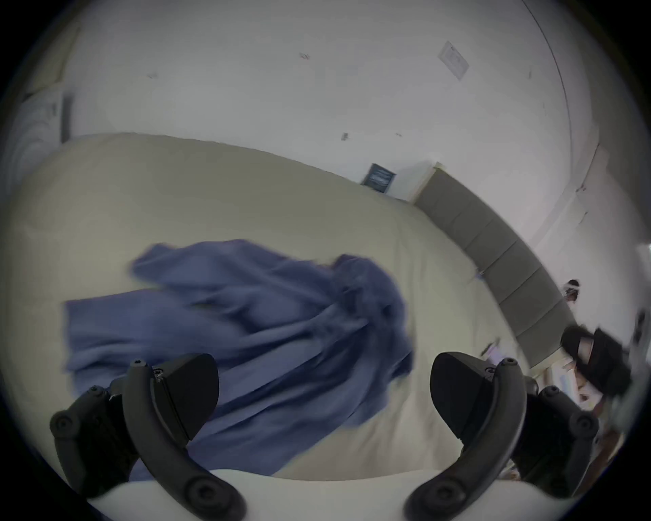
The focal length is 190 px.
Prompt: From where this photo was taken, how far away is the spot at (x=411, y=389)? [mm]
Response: 248 mm

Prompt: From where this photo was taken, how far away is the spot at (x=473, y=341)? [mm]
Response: 418 mm

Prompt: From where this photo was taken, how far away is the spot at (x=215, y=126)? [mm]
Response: 659 mm

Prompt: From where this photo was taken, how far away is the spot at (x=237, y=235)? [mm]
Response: 308 mm

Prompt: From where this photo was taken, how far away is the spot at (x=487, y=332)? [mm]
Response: 485 mm

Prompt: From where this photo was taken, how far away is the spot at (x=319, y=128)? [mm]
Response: 755 mm

